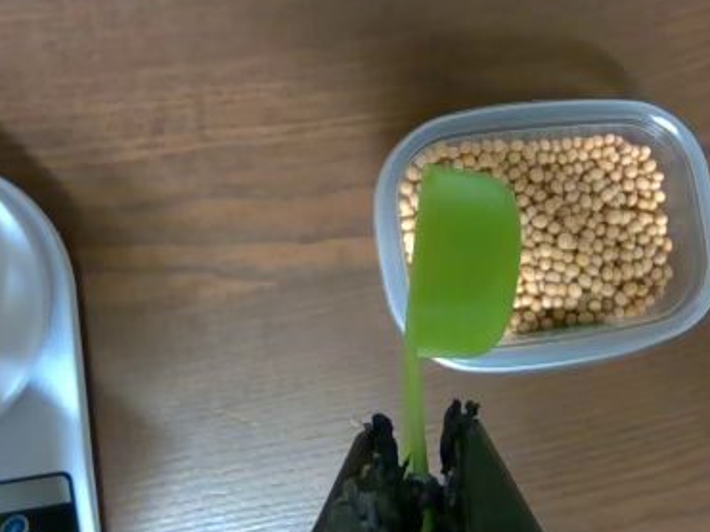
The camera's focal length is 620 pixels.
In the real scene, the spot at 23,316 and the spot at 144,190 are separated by 8.7 centimeters, point to point.
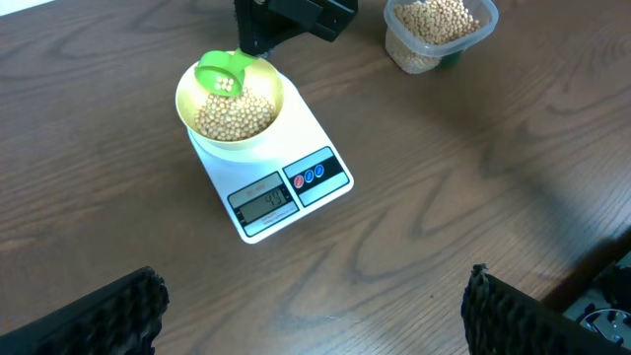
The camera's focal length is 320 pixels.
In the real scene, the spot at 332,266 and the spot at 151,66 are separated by 37.0 centimeters, point to point.
